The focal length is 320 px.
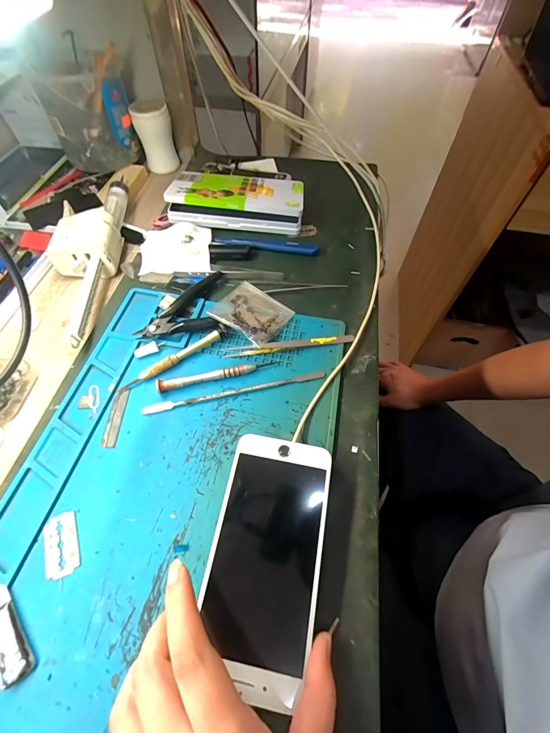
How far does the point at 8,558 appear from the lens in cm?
23.2

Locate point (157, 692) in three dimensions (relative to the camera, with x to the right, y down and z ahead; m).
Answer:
(-0.058, 0.161, 0.160)

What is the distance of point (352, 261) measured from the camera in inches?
15.83

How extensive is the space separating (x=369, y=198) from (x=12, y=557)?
21.02 inches

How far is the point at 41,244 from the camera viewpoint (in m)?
0.405

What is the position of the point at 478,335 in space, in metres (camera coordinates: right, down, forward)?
(0.649, -0.099, 1.031)

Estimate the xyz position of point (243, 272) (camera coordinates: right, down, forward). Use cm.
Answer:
(-3.7, -11.2, 38.4)

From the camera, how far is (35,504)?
0.828 feet

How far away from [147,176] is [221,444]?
45.1 cm

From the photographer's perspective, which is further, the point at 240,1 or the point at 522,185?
the point at 240,1

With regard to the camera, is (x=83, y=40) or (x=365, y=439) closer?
(x=365, y=439)

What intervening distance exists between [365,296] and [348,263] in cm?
5.8

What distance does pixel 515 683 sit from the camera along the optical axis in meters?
0.236

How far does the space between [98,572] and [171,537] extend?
0.053 meters

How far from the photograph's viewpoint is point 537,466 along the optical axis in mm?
1011

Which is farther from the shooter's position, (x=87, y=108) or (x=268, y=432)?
(x=87, y=108)

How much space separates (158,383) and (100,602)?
16.5 centimetres

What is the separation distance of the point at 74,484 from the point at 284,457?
0.170 m

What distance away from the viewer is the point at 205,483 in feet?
0.860

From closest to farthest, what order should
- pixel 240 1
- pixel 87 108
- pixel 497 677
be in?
pixel 497 677
pixel 87 108
pixel 240 1

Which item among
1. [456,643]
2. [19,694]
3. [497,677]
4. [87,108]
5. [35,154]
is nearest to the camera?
[19,694]

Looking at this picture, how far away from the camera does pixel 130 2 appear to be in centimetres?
39.8

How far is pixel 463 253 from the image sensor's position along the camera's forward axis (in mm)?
846
